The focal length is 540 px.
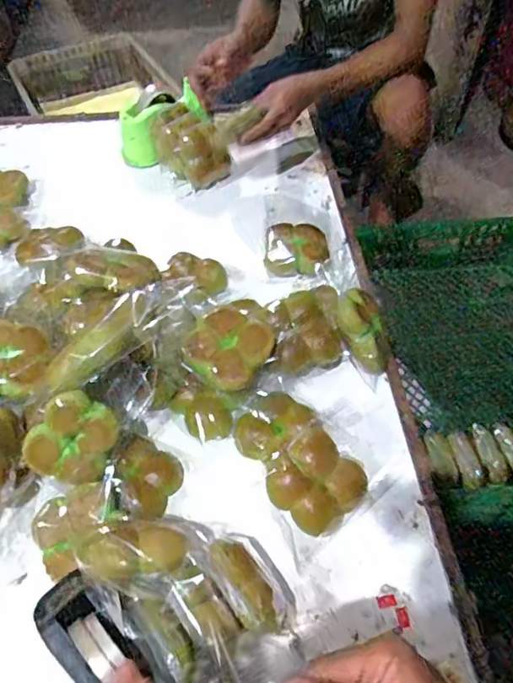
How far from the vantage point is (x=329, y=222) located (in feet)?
3.165

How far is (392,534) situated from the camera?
63.3cm

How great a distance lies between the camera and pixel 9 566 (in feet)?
2.055

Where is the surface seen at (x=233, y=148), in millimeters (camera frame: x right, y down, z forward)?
(-45, -374, 1044)

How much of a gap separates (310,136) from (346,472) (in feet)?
2.432

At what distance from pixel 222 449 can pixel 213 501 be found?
6.7 centimetres

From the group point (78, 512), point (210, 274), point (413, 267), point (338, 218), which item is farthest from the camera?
point (413, 267)

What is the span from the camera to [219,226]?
974mm

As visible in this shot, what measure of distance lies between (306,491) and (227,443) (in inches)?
5.21

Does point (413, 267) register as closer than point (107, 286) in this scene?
No

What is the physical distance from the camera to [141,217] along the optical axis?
0.993 m

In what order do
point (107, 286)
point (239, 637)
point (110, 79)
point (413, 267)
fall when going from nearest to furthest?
point (239, 637) → point (107, 286) → point (413, 267) → point (110, 79)

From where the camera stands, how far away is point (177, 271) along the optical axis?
857 mm

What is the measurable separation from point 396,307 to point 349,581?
0.684 m

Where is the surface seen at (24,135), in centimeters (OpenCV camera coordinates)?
(-50.9, -45.3, 118.2)

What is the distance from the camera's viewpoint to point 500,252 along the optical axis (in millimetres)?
1037

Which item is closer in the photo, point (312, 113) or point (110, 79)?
point (312, 113)

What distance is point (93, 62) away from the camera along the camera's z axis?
5.747ft

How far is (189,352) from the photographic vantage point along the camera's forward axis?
0.696 m

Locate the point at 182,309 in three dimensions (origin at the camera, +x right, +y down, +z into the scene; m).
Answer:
(-0.100, -0.044, 0.730)

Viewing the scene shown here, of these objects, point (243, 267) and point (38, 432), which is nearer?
point (38, 432)

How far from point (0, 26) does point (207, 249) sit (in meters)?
1.027

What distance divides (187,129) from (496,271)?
0.661 metres
